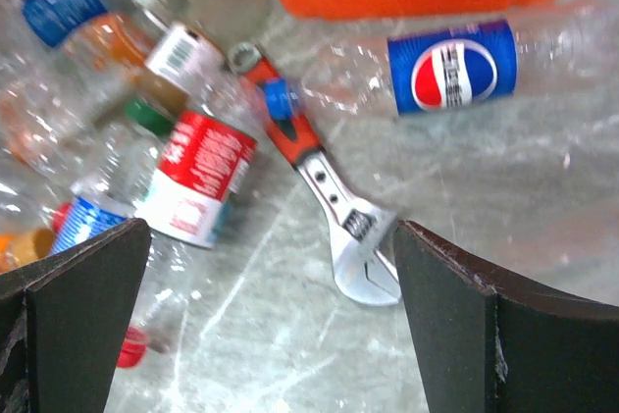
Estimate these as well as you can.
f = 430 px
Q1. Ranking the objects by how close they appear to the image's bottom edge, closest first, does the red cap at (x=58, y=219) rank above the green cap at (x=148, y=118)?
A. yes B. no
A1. A

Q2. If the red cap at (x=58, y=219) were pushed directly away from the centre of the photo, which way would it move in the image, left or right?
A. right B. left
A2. B

